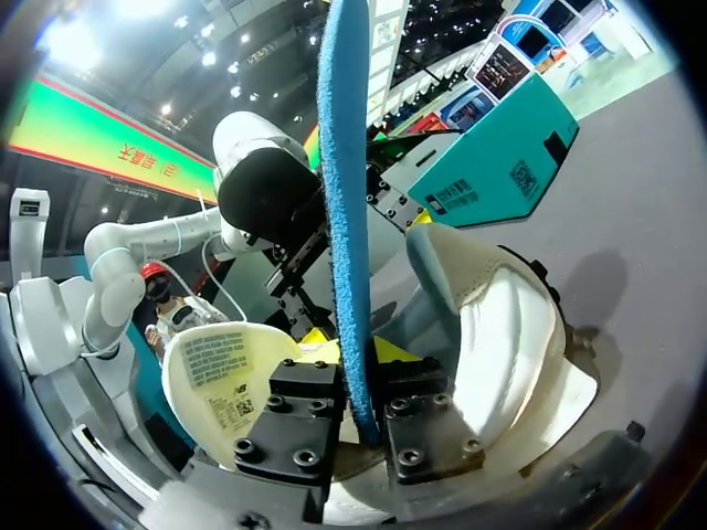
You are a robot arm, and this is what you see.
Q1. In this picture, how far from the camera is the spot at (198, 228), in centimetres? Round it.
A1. Estimated at 53 centimetres.

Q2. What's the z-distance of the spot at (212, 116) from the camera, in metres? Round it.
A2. 4.33 metres or so.

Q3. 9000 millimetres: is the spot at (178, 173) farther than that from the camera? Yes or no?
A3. no

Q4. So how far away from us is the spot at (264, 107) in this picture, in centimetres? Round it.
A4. 510 centimetres from the camera.

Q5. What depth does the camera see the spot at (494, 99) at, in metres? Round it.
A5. Close to 5.13 metres.

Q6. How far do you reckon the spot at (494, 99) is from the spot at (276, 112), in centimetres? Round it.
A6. Estimated: 651 centimetres.

